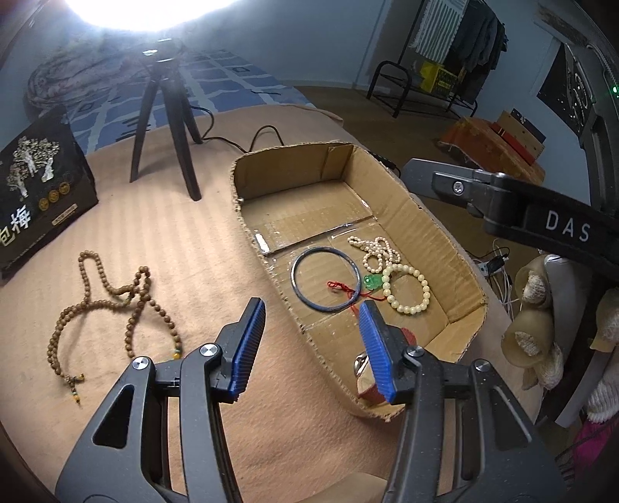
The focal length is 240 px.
- quick check: pixel (429, 293) or pixel (293, 93) closer to cam?
= pixel (429, 293)
- Which is further off, pixel (288, 195) or pixel (511, 259)?
= pixel (511, 259)
- Checking: how far is pixel (473, 111) from pixel (429, 293), in cm? Digits only.
= 306.4
- Depth to pixel (473, 111), please. Report lengths in cm. Digits only.
= 204.3
- Depth estimate for pixel (416, 78), please. Report lengths in cm. Digits only.
= 142.9
- Tell me how far into the scene pixel (165, 219) sits, measured from the camera. Report lengths in cm. Digits only.
= 24.4
- What's the distance between pixel (165, 219) and pixel (293, 93), in cm? Digits only.
= 52.3
- how far away is pixel (416, 78) from pixel (288, 195)
Report lengths in cm. Digits only.
= 191.6
